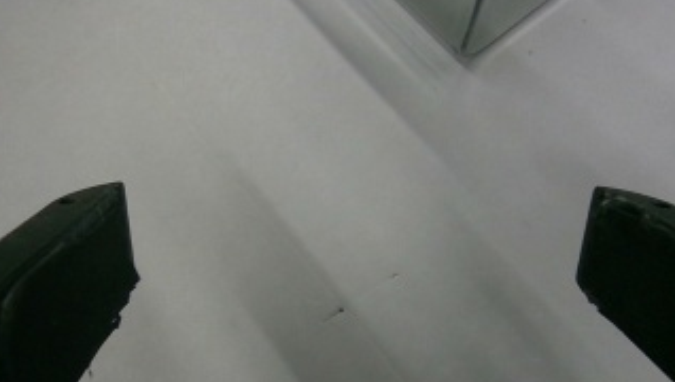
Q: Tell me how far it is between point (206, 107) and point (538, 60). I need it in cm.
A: 10.2
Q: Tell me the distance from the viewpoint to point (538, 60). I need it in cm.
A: 13.7
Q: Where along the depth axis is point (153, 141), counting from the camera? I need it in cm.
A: 14.3
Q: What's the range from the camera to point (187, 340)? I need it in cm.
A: 12.9
